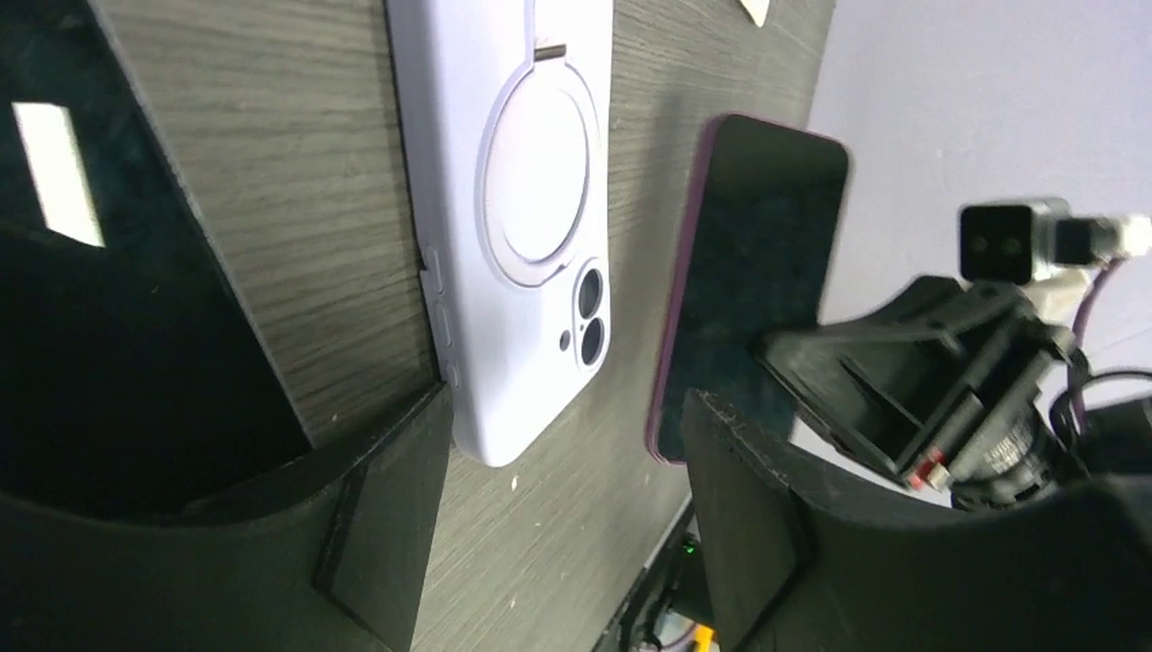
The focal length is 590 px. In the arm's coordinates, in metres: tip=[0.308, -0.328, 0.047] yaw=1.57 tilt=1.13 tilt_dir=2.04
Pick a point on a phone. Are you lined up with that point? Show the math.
Phone: at (769, 169)
Going straight down, the gripper lands at: (504, 382)
Offset right in the picture ≈ 0.139 m
Offset up in the picture ≈ 0.037 m
Picture right, in the arm's axes = (cos(yaw), sin(yaw)) = (cos(1.57), sin(1.57)) = (0.001, 1.000)
Picture up, in the arm's axes = (-sin(yaw), cos(yaw)) = (-1.000, 0.001)
Move = offset right × picture right + offset up × picture up = 0.139 × (0.001, 1.000) + 0.037 × (-1.000, 0.001) = (-0.037, 0.139) m
Target = tip + move = (0.308, -0.328) + (-0.037, 0.139) = (0.271, -0.189) m
Length of the move = √((-0.037)² + 0.139²) = 0.144 m
Lined up (within 0.02 m)? 0.144 ≥ 0.02, so no
